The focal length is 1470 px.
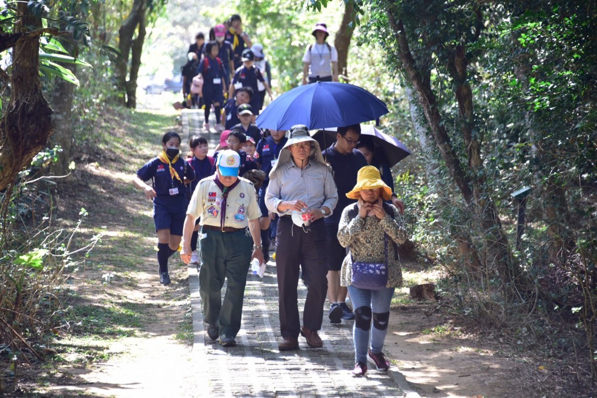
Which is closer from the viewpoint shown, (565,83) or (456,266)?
(565,83)

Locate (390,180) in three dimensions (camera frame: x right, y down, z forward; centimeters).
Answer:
(99, -20, 1569)

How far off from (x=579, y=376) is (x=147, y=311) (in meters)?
5.83

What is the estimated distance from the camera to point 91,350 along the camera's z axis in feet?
47.2

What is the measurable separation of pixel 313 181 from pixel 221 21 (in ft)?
135

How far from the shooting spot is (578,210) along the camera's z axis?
1414cm

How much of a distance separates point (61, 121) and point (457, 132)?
465 inches

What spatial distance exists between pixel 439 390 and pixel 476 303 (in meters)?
3.37

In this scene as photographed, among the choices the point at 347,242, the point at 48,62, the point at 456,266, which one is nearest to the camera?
the point at 347,242

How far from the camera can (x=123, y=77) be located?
4816cm

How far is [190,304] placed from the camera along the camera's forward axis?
57.8ft

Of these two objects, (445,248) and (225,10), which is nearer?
(445,248)

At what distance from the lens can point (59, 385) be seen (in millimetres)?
12391

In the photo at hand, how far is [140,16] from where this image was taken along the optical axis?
45406 millimetres

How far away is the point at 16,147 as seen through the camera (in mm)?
11641

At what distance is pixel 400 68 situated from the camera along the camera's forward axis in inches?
709

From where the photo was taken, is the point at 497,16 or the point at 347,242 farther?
the point at 497,16

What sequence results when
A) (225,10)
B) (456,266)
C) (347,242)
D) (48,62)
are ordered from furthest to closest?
(225,10) → (456,266) → (48,62) → (347,242)

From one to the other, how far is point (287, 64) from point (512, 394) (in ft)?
120

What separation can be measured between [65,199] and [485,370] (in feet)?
45.9

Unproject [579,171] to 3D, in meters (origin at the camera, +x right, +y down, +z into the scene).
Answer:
(2.56, -0.25, 13.34)

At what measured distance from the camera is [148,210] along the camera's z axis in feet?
94.4

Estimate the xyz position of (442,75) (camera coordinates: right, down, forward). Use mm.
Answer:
(1745, -1497, 17812)
